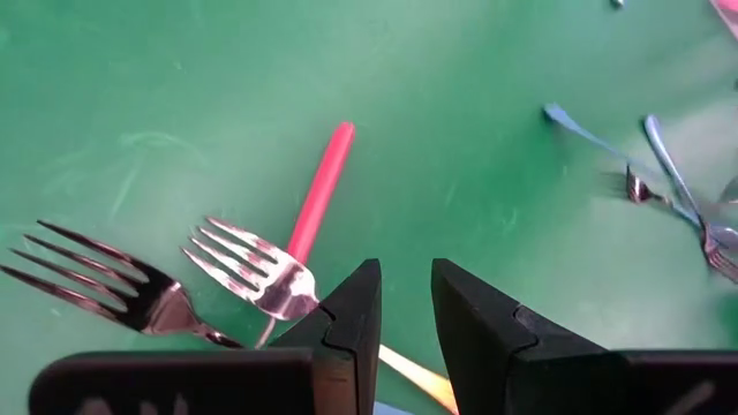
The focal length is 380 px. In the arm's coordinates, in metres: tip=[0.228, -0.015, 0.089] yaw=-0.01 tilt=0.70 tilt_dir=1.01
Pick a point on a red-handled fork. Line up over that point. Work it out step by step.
Red-handled fork: pixel (323, 183)
Going straight down, the gripper lands at: (320, 285)
Gap right in the image ≈ -0.003 m
Gap up in the image ≈ 0.051 m
Image right, in the arm's axes = (cos(yaw), sin(yaw)) = (cos(-0.01), sin(-0.01)) = (1.000, -0.010)
Image up, in the arm's axes = (-sin(yaw), cos(yaw)) = (0.010, 1.000)
Move = gap right × image right + gap up × image up = -0.003 × (1.000, -0.010) + 0.051 × (0.010, 1.000) = (-0.002, 0.051) m
Goal = tip + move = (0.228, -0.015) + (-0.002, 0.051) = (0.226, 0.036) m
Distance to move = √((-0.002)² + 0.051²) = 0.051 m
Lined up before moving (within 0.02 m)? 0.051 ≥ 0.02, so no
